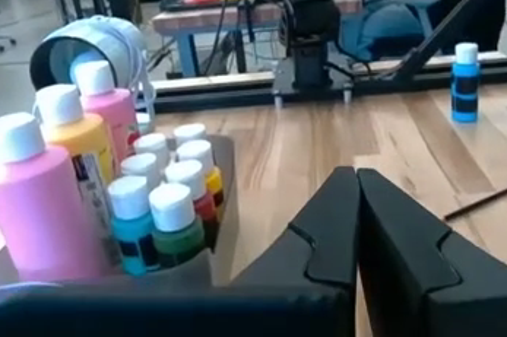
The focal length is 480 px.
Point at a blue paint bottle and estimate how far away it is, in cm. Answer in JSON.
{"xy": [463, 89], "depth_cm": 60.7}
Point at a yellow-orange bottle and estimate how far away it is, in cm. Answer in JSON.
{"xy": [73, 129], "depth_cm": 32.8}
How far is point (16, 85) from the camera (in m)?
4.261
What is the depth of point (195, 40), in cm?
188.8
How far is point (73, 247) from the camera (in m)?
0.296
